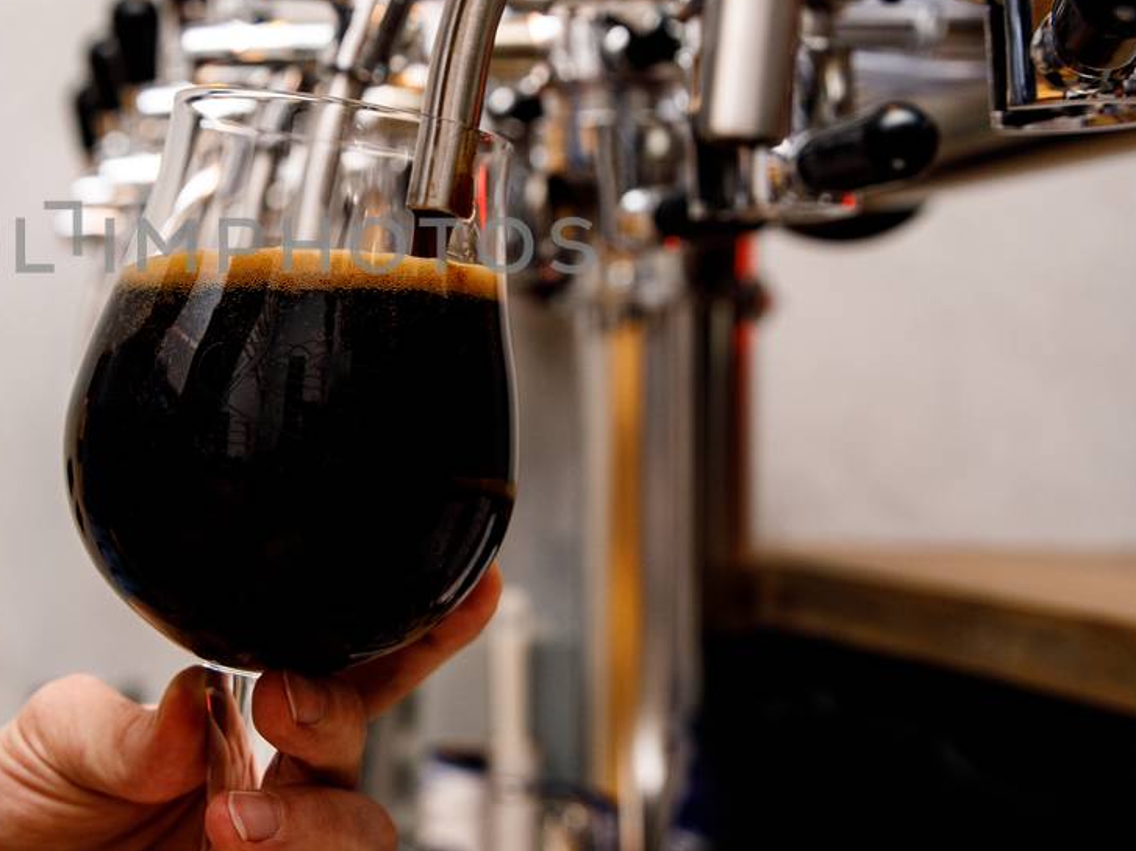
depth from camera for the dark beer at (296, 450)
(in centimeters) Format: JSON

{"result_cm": 46.6}

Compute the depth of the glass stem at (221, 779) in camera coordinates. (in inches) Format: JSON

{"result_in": 21.0}

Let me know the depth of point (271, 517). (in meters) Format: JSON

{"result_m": 0.466}

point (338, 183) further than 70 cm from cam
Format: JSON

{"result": false}

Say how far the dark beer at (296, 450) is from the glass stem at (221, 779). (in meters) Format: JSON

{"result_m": 0.107}

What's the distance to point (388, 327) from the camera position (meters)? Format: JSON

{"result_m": 0.478}

